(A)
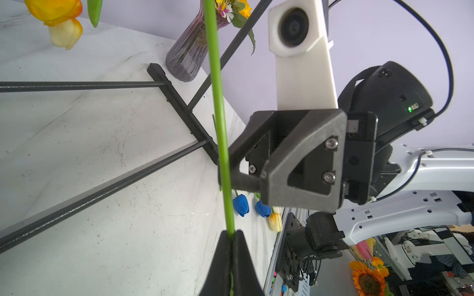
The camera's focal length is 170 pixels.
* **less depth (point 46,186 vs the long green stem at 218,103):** The long green stem at 218,103
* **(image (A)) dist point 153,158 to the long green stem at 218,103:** 30.3 cm
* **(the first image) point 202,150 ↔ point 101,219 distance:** 24.4 cm
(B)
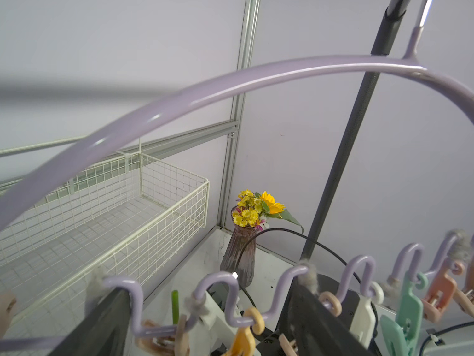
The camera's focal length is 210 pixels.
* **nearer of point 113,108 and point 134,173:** Point 113,108
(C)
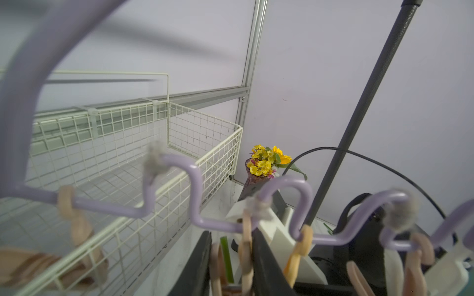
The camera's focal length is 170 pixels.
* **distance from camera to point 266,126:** 70.0 cm
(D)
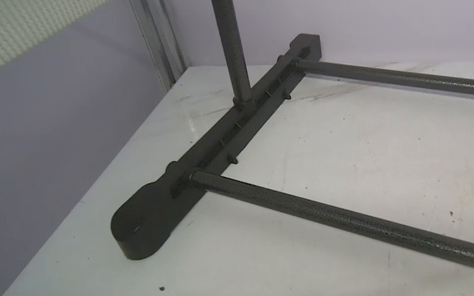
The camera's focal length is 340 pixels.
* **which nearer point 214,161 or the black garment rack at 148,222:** The black garment rack at 148,222
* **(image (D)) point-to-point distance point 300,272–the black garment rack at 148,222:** 10.8 cm
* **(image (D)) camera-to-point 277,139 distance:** 32.1 cm
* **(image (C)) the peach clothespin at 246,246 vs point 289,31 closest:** The peach clothespin at 246,246
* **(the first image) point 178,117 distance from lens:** 43.9 cm
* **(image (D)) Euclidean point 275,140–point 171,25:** 24.5 cm
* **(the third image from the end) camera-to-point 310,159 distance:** 69.2 cm
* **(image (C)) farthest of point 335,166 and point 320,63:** Point 320,63
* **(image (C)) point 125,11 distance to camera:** 21.7 cm
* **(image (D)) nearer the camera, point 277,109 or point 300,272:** Point 300,272
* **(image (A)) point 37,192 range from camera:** 20.4 cm
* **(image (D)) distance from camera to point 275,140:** 32.0 cm
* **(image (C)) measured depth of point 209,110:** 49.6 cm
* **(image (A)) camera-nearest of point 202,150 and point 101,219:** Point 101,219
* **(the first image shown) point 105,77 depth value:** 35.4 cm
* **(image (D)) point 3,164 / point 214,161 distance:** 16.0 cm
